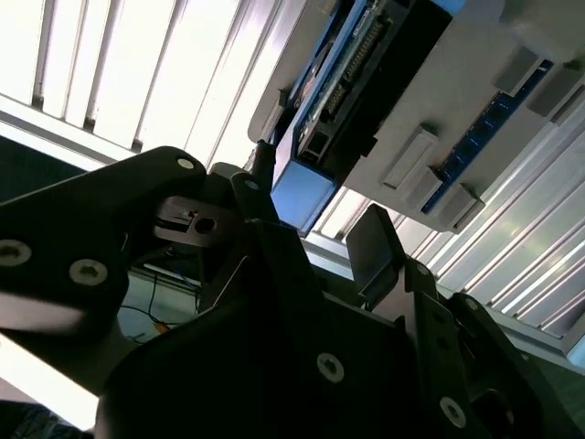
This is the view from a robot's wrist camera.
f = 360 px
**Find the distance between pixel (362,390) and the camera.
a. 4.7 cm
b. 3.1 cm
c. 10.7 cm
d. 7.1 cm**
d. 7.1 cm

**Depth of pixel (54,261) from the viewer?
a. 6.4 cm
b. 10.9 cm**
a. 6.4 cm

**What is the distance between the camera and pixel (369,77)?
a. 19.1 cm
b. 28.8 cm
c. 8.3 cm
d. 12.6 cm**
d. 12.6 cm

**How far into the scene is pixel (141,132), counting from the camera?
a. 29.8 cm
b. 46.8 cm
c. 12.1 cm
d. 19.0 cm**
a. 29.8 cm

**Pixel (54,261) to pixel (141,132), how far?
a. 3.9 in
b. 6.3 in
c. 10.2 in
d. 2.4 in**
c. 10.2 in

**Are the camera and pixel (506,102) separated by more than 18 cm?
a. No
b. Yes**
b. Yes

